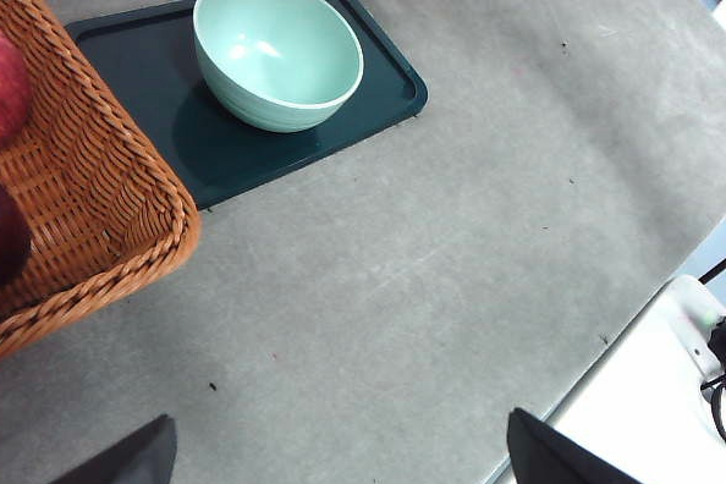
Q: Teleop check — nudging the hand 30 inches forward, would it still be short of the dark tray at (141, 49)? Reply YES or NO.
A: NO.
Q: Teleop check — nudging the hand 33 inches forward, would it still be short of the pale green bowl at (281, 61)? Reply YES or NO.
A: NO.
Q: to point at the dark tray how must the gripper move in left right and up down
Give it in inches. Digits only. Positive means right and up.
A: (-5.9, 3.8)
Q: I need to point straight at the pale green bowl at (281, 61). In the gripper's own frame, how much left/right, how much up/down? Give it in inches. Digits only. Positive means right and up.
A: (-2.0, 3.5)
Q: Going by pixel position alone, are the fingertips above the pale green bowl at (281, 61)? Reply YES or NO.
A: NO.
